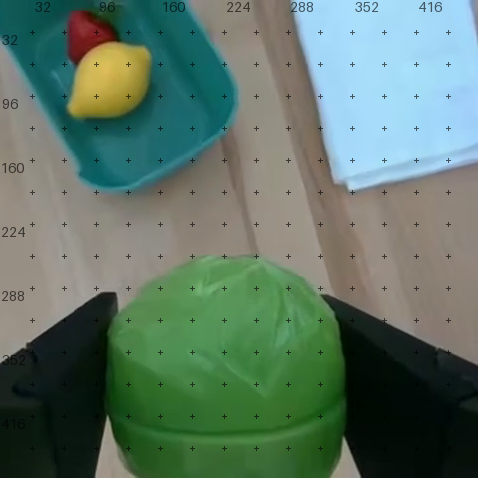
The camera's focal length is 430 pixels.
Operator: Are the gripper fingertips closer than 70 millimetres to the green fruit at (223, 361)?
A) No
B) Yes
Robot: B
